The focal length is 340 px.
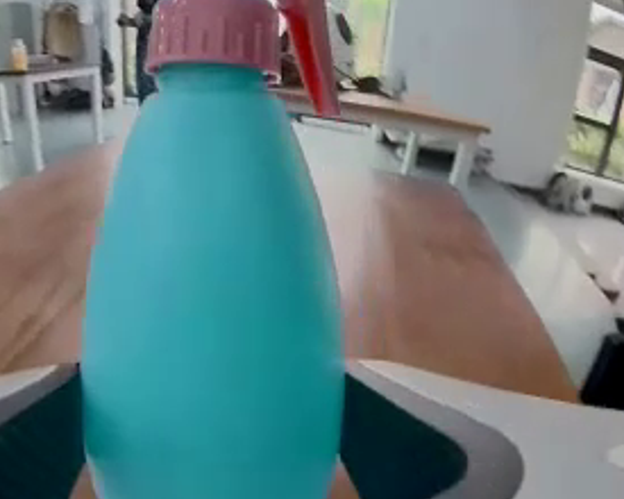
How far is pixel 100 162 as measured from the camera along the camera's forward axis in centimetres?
41.1

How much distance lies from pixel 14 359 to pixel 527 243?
9.489 feet

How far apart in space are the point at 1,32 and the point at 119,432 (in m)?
5.45

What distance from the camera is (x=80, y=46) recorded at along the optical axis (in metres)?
3.15

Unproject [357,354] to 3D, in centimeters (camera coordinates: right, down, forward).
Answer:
(3.1, 6.8, 22.9)

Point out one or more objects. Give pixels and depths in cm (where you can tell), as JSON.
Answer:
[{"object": "bottle", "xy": [216, 289], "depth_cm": 8.0}, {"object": "red trigger", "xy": [302, 37]}, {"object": "pink collar", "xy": [216, 32], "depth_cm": 7.9}]

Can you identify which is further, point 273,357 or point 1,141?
point 1,141

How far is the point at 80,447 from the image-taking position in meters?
0.09

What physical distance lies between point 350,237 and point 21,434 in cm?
32.3

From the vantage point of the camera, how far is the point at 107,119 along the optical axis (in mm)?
3159

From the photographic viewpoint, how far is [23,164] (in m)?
1.90

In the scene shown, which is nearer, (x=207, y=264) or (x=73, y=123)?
(x=207, y=264)

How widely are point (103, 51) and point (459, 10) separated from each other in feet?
13.50

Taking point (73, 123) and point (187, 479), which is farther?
point (73, 123)

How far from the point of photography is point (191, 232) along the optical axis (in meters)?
0.08

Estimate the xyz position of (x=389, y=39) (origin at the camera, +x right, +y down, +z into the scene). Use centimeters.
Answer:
(89.3, -210.0, 322.6)

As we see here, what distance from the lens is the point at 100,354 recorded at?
80mm

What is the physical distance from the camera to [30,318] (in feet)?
0.58
